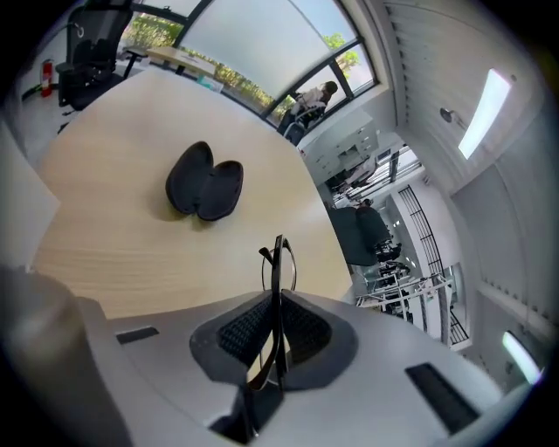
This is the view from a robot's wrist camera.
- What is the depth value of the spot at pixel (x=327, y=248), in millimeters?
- About 555 mm.
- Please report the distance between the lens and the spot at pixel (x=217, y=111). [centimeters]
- About 38.6 cm.
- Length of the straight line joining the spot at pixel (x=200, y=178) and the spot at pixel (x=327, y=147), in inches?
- About 96.8 in.
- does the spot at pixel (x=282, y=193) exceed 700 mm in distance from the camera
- No.
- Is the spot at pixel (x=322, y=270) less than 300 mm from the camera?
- No.
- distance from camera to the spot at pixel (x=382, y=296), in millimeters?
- About 2161 mm.
